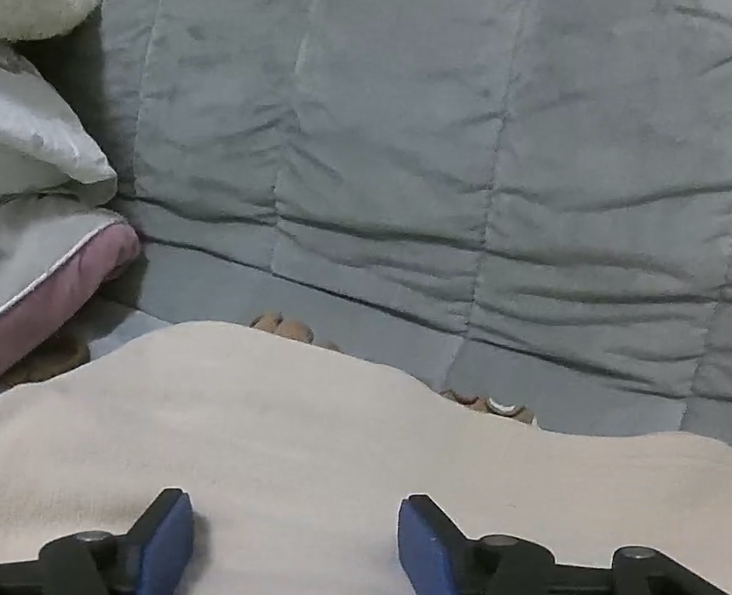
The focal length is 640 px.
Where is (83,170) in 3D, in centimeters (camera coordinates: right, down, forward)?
(-19.4, -9.3, 40.6)

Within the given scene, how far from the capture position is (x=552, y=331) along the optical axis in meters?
0.35

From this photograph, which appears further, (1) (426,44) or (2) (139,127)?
(2) (139,127)

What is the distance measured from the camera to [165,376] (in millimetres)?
234

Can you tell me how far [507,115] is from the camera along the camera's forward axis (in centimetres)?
34.2

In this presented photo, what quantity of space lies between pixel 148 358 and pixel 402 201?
18.7 centimetres

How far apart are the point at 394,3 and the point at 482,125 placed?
0.10m

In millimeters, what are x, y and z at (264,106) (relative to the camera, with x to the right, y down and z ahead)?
(-65, -128, 405)

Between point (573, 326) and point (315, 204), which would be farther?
point (315, 204)

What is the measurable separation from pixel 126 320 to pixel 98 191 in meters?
0.10

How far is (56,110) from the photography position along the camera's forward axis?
1.328 feet

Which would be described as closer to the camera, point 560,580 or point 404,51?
point 560,580

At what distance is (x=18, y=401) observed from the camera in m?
0.18

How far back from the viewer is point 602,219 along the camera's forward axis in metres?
0.33

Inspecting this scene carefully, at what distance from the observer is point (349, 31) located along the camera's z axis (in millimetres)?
376

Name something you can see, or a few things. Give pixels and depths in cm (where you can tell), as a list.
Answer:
- grey quilted duvet (544, 68): 33.1 cm
- cream garment (288, 443)

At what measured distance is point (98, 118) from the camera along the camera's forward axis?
463mm

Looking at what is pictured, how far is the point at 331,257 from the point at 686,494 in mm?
256
